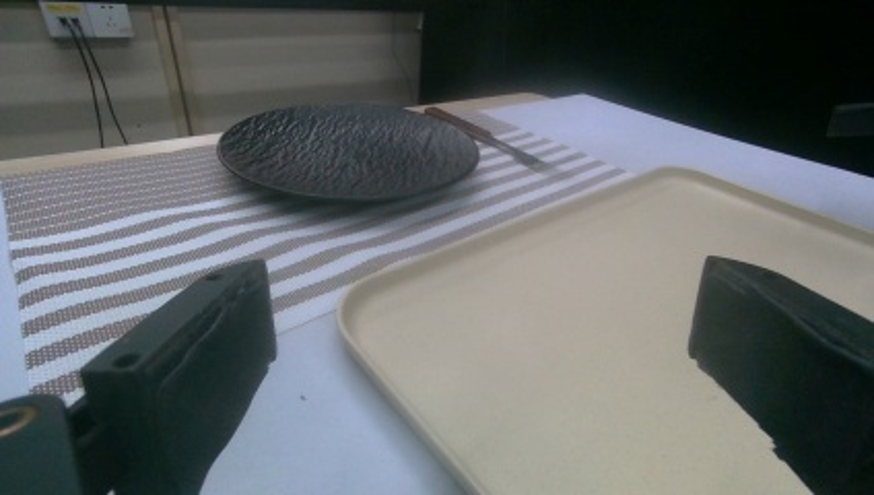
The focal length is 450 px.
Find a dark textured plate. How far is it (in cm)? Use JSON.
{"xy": [353, 151], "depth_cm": 39.4}
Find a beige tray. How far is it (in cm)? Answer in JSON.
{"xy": [518, 335], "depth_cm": 22.6}
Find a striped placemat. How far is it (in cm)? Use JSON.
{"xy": [126, 225], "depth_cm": 27.8}
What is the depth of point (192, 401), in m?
0.062
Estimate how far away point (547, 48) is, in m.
1.222
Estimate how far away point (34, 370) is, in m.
0.184
